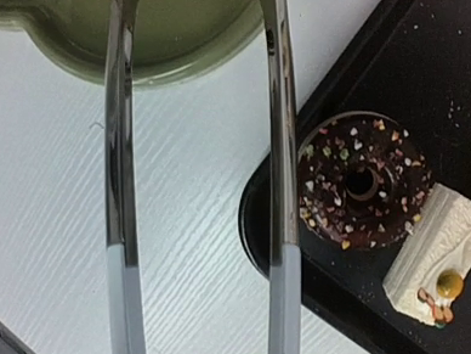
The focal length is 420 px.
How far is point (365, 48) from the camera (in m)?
0.183
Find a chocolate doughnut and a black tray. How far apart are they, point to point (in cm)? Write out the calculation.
Chocolate doughnut: pixel (363, 175), depth ≈ 20.3 cm
Black tray: pixel (423, 63), depth ≈ 19.5 cm
Gap in the image plane ≈ 6.9 cm
Depth gap = 20.3 − 19.5 = 0.8 cm
Distance = √(gap in the image plane² + depth gap²) = √(6.9² + 0.8²) = 6.9 cm
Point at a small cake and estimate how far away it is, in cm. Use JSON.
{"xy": [425, 276], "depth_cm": 18.2}
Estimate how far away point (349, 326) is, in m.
0.206
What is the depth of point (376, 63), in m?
0.199
